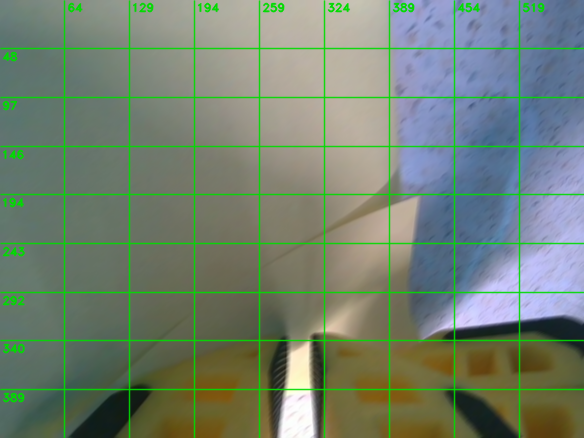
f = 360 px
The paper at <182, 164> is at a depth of 5.9 cm.
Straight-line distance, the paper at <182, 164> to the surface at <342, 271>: 5.3 cm.
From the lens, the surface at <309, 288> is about 8.9 cm away.
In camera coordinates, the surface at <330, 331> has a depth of 10.2 cm.
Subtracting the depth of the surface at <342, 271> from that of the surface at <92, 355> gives -3.2 cm.
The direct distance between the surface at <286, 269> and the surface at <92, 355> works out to 4.1 cm.
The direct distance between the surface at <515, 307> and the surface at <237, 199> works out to 19.5 cm.
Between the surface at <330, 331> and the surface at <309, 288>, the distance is 2.1 cm.
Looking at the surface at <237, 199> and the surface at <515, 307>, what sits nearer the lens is the surface at <237, 199>.
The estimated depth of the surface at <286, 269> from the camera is 8.2 cm.
